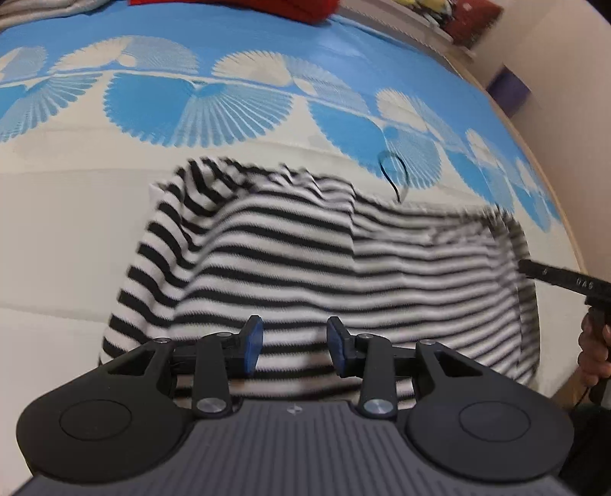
From where the camera sits, does the purple box @ (511, 89) lie nearer than the bed sheet @ (68, 229)? Answer: no
Estimate the camera's range to the spot at pixel (128, 147). Report lengths in m. Answer: 0.235 m
Which one's nearer, the spot at pixel (466, 392) or the spot at pixel (209, 73)? Answer: the spot at pixel (466, 392)
